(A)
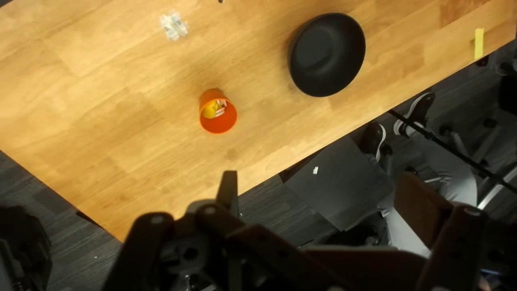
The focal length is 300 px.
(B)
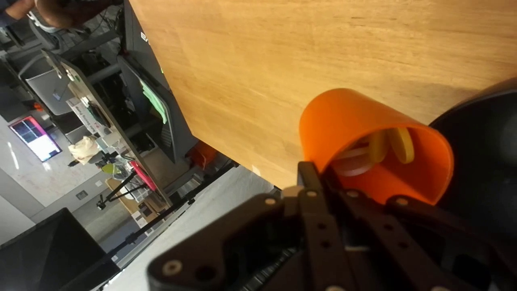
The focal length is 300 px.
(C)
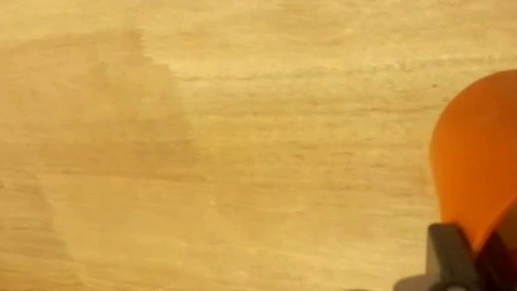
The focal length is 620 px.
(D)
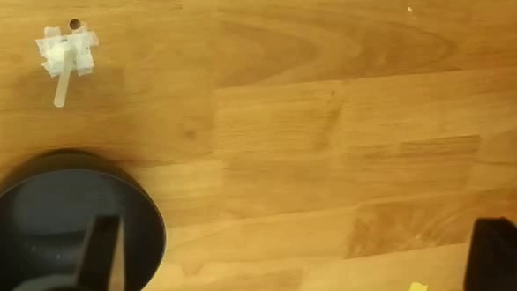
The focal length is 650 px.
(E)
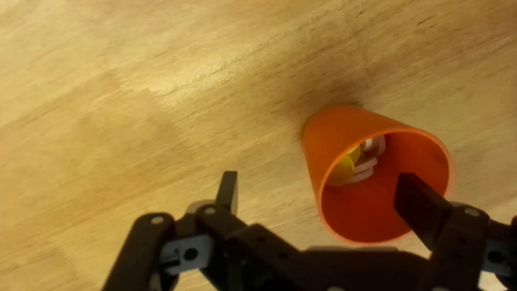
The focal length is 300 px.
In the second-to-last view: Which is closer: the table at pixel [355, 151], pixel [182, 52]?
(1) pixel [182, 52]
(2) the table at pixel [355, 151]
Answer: 1
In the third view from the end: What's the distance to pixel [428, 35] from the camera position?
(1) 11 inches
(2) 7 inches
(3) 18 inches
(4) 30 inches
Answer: 1
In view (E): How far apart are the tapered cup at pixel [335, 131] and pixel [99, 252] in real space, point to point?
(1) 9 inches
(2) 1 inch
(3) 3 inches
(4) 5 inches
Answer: 1
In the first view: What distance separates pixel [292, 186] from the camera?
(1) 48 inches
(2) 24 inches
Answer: 1
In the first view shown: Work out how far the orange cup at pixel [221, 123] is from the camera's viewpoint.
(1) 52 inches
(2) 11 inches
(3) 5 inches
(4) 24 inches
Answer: 4
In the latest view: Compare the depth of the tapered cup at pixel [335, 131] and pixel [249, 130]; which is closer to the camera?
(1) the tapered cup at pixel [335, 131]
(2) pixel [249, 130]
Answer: 1
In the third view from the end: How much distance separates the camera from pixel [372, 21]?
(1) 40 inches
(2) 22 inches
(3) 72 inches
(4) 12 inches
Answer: 4
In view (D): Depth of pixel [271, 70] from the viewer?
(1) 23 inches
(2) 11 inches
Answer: 1
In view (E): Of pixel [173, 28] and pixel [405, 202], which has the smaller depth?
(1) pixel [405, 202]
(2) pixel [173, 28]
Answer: 1
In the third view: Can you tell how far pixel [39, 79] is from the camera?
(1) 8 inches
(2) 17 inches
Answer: 2
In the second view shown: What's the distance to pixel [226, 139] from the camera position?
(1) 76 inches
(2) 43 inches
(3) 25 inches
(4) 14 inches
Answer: 3
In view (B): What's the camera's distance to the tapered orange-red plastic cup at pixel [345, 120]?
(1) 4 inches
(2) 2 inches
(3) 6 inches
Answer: 3
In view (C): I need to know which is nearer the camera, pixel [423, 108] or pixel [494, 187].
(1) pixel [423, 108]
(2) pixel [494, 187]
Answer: 2
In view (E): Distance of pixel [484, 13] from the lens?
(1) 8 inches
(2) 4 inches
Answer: 1
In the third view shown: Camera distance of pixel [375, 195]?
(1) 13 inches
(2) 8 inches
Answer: 1
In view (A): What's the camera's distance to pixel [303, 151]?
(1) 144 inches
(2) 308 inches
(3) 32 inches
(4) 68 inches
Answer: 3
